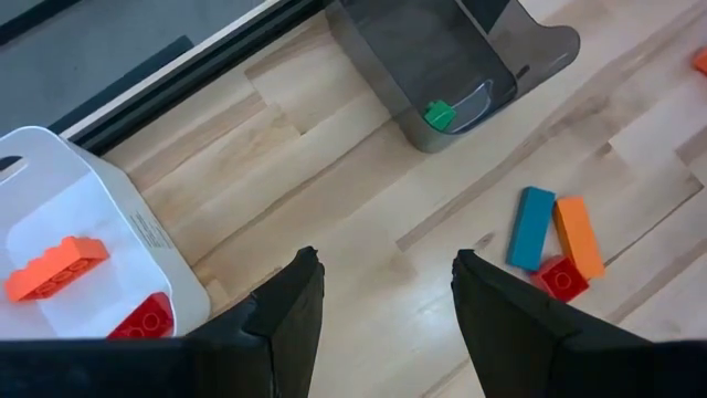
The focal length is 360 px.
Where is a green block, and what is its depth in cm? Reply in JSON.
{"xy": [439, 113], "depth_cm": 30.5}
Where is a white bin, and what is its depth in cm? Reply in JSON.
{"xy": [66, 221], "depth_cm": 32.4}
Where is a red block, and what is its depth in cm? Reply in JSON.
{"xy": [145, 321], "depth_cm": 28.6}
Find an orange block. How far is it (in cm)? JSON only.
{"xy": [55, 269], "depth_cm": 28.4}
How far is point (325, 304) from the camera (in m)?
0.318
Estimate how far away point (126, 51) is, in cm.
125.7
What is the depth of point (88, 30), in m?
1.275
